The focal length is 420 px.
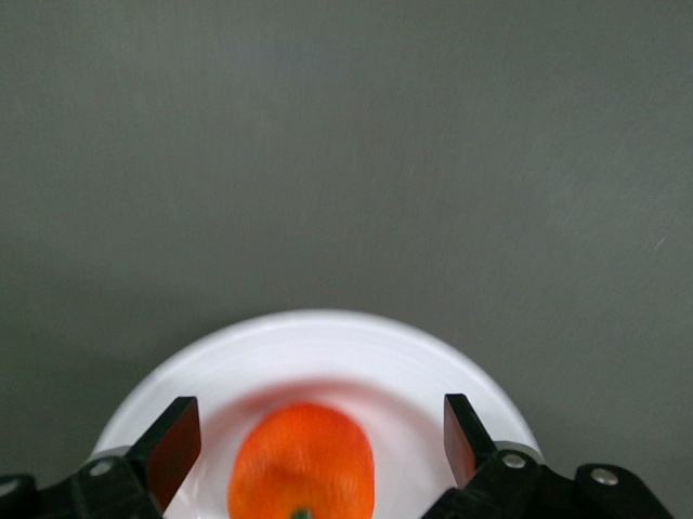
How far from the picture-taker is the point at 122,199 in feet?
0.689

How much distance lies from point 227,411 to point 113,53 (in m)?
0.183

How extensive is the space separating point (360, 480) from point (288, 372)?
0.054 metres

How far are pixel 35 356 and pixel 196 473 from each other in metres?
0.105

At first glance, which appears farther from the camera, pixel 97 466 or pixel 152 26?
pixel 152 26

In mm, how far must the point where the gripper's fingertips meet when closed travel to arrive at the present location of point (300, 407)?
29

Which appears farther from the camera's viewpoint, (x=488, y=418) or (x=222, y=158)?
(x=222, y=158)

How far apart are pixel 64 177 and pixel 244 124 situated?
0.094 meters

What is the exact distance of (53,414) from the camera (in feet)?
0.709

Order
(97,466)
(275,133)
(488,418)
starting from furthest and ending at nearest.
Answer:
(275,133), (488,418), (97,466)

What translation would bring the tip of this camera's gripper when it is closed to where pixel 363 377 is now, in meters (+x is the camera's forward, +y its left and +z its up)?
(0.027, -0.016, 0.010)

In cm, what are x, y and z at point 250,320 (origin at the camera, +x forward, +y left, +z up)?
(21.5, 5.1, -2.9)

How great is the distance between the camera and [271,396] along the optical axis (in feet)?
0.634

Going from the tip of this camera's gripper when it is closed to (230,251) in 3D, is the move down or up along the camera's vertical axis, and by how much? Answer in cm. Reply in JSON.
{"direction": "up", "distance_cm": 6.9}

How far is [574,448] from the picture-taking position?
22.4 cm

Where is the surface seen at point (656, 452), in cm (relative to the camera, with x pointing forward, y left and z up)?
(22.5, -16.6, -10.2)

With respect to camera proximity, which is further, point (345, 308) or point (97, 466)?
point (345, 308)

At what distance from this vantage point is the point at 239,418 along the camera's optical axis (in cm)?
19.5

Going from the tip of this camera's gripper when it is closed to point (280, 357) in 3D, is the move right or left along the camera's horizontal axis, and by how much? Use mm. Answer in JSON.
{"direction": "left", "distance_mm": 20}

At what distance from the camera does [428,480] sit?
8.09 inches

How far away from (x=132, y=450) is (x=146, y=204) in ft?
0.433

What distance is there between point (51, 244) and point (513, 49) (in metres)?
0.254

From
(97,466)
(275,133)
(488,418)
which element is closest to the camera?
(97,466)

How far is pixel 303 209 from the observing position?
0.213m

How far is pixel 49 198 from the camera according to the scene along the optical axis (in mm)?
209

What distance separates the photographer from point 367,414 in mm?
200

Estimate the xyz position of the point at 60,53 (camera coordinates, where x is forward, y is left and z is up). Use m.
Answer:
(0.204, 0.142, 0.104)
